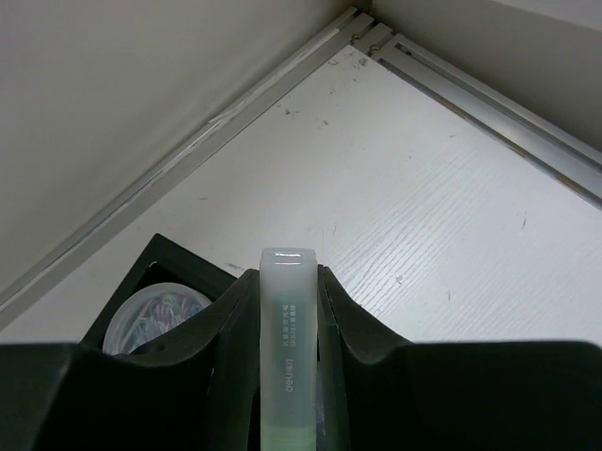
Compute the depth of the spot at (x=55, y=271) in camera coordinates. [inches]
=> 14.7 inches
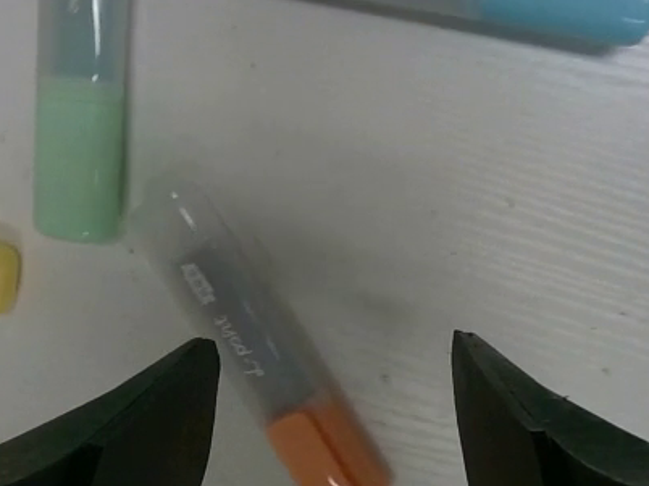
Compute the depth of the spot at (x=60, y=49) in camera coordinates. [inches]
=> 6.9 inches
